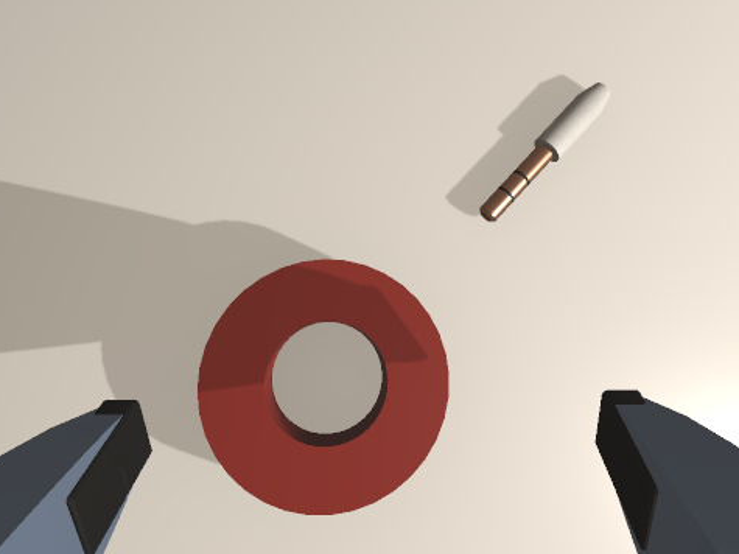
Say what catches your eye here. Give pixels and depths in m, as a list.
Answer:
- plug (548, 148): 0.171 m

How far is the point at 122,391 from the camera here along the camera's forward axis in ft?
0.538

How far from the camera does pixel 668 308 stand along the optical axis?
0.577ft

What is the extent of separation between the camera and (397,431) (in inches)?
5.85

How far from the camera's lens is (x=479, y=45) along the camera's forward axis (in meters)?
0.180

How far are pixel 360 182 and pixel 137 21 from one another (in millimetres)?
85

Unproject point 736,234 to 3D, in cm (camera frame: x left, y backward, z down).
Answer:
(-12.3, -18.0, -1.4)

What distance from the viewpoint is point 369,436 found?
14.8 cm

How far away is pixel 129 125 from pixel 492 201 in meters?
0.112

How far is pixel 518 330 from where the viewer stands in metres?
0.172

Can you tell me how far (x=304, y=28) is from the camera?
177mm

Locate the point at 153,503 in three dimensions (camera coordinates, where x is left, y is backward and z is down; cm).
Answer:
(5.9, -16.2, 6.2)

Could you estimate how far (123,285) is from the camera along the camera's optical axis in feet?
0.547
